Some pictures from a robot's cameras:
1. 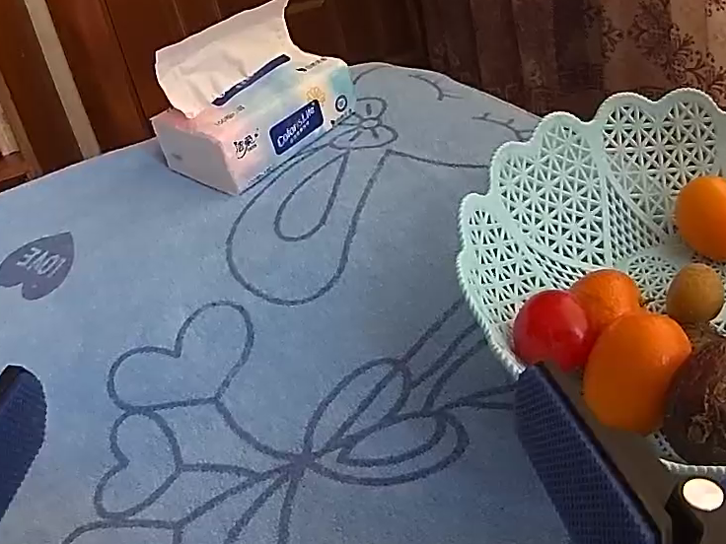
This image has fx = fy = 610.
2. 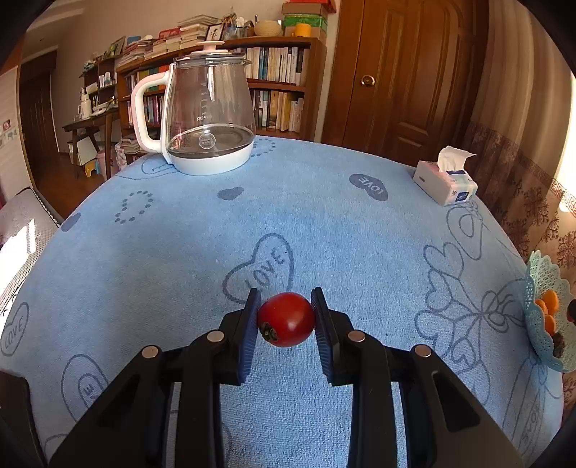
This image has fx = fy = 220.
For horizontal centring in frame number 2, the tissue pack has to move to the left.
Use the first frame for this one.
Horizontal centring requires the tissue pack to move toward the right.
